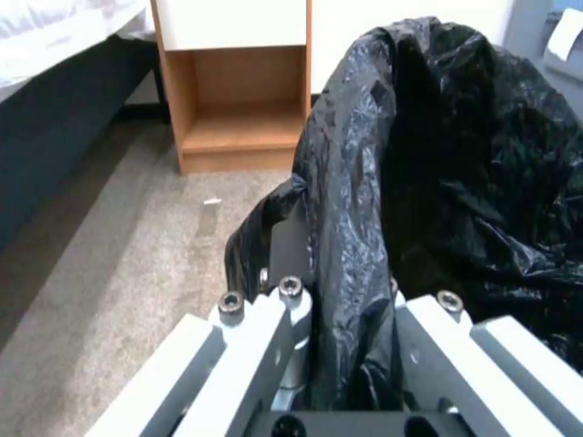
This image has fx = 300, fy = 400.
Is the camera closer to the crinkly black bag at pixel (461, 152) than to pixel (202, 264)?
A. Yes B. No
-> A
Work out how far pixel (403, 351) is from the camera's viewpoint.
A. 2.1 inches B. 3.4 inches
-> B
Pixel (202, 264) and the crinkly black bag at pixel (461, 152): distance?
A. 49.1 inches B. 101.4 inches C. 23.8 inches D. 11.5 inches
-> C
How far back from the lens is pixel (19, 326)?
A. 21.9 inches B. 62.5 inches C. 44.1 inches D. 31.1 inches
-> A
Pixel (375, 255) nearer to the lens than pixel (121, 277)?
A. Yes B. No
-> A
Please identify which of pixel (216, 393) and pixel (189, 204) is nearest the camera.
A. pixel (189, 204) B. pixel (216, 393)
-> B
Please compute the straight-line distance between pixel (121, 277) and pixel (19, 326).
A. 1.8 inches B. 0.9 inches C. 7.0 inches D. 3.6 inches
-> C
Give the 3D distance separating pixel (375, 255) and pixel (189, 204).
A. 31.3 inches B. 89.2 inches C. 150.7 inches D. 52.8 inches
-> A
